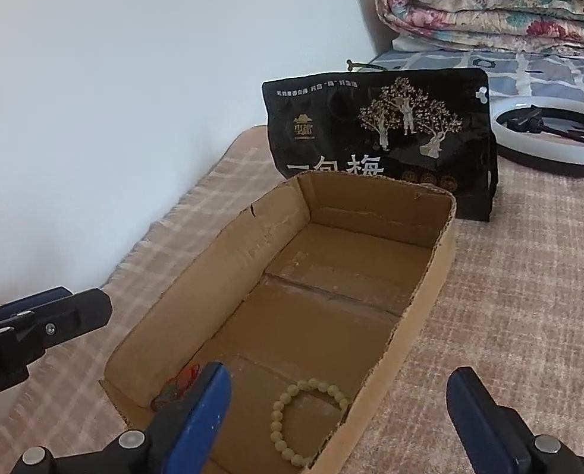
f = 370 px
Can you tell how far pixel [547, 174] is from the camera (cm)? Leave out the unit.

33.7

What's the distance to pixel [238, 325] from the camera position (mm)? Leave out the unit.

304

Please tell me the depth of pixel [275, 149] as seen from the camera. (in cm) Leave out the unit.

40.0

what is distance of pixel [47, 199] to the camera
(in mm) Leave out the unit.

375

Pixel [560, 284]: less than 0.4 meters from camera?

yes

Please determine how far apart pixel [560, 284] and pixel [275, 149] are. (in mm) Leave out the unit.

314

